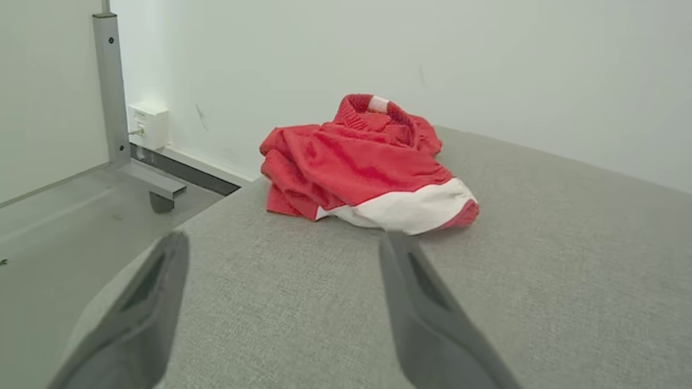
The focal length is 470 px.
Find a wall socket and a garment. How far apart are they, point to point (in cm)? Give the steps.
Wall socket: pixel (147, 113), depth: about 104.6 cm
Garment: pixel (353, 170), depth: about 35.9 cm
Gap in the image plane: about 41.3 cm
Depth gap = 104.6 - 35.9 = 68.7 cm
Total distance = sqrt(gap in the image plane^2 + depth gap^2) = sqrt(41.3^2 + 68.7^2) = 80.2 cm
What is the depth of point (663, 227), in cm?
36.6
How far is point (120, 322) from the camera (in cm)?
8.1
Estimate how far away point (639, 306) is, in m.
0.29
